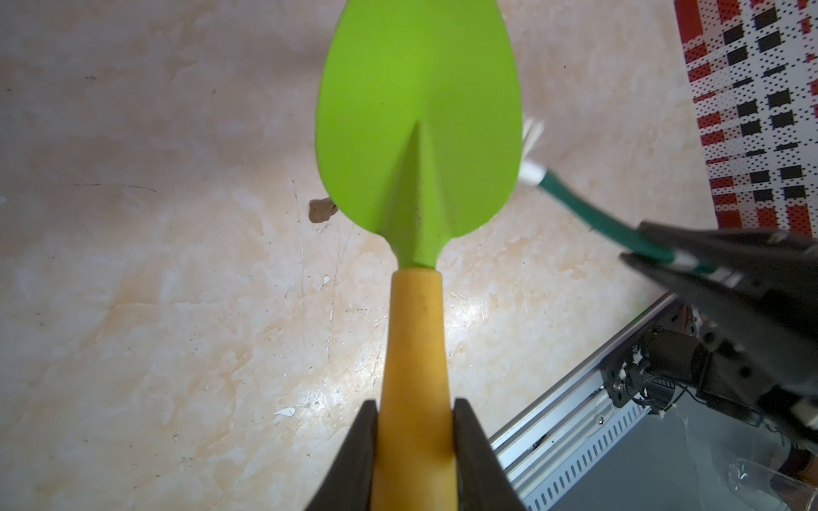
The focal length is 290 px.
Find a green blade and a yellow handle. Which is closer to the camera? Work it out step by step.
Green blade: at (419, 118), depth ~ 9.6 cm
Yellow handle: at (416, 476), depth ~ 6.5 cm
Compare the depths: 6.5 < 9.6
Answer: yellow handle
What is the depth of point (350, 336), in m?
0.285
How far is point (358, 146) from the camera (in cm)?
9.7
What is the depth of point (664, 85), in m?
0.431
